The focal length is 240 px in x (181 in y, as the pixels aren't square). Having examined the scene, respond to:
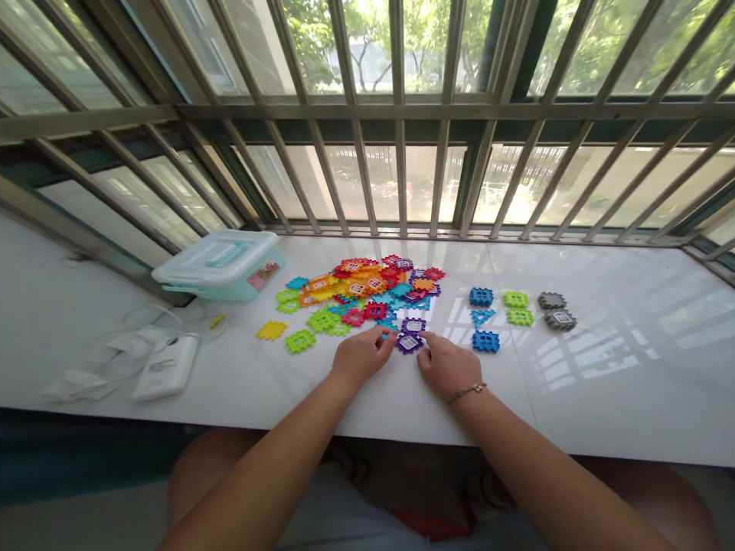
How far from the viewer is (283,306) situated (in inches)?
24.37

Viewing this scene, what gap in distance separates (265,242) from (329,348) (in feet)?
1.250

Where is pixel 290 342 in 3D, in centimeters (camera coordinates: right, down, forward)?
(-15.6, 18.4, 52.8)

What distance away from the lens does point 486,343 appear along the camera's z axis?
0.443 m

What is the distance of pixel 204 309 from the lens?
666 millimetres

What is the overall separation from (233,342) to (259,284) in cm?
19.2

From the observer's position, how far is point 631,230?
0.609 m

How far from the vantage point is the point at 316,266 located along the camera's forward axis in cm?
86.3

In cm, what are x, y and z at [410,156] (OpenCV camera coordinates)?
(99.4, -356.1, 536.1)

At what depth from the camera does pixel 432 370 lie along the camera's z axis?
1.270 feet

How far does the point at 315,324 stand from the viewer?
0.557 metres

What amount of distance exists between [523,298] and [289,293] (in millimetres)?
586

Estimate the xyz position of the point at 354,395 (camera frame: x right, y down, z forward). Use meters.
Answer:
(-0.020, 0.247, 0.373)

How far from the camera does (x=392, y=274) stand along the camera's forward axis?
641 mm

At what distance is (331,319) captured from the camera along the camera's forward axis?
1.829ft

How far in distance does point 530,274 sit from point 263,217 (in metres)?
1.049

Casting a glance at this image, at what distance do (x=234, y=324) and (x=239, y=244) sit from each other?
25.4 cm
